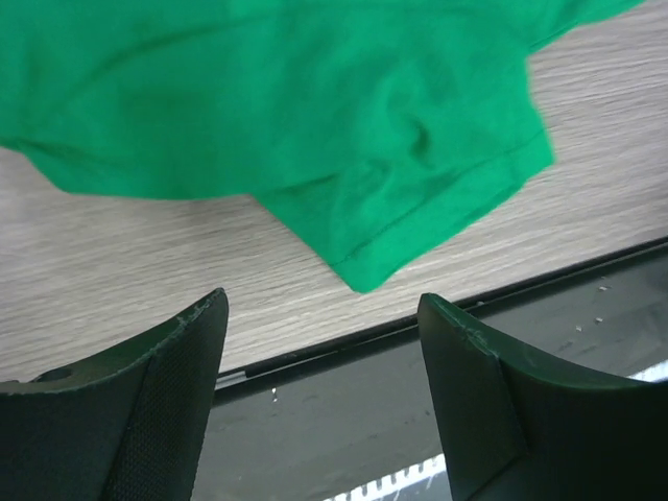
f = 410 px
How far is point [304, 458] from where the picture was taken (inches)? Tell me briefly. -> 9.7 in or so.
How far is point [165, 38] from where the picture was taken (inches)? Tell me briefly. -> 5.5 in or so.
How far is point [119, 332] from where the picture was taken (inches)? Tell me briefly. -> 7.2 in or so.
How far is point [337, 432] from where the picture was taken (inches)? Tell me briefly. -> 9.8 in or so.
